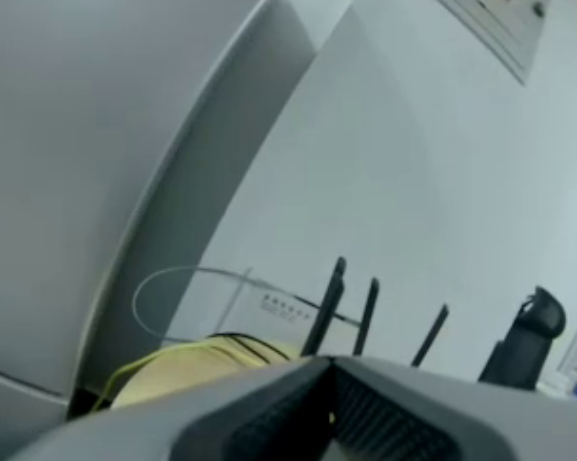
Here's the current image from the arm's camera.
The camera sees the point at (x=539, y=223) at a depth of 0.649 metres.
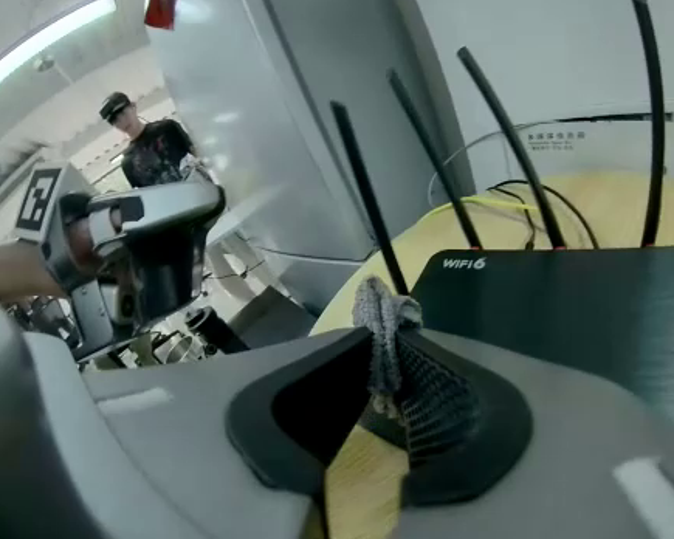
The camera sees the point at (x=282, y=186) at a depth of 0.410 metres.
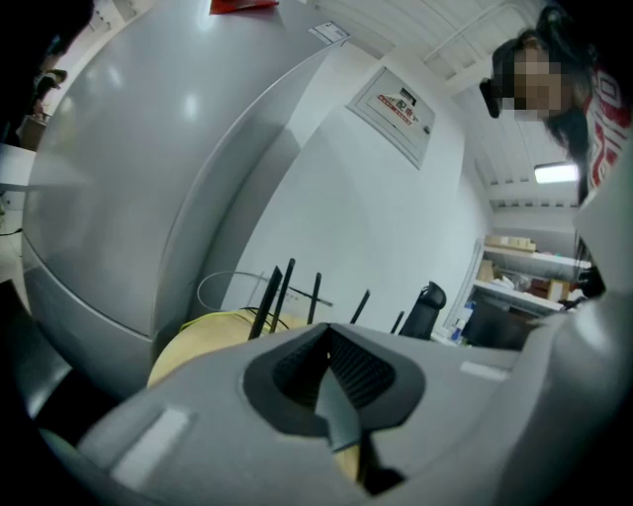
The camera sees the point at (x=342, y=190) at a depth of 0.521 metres.
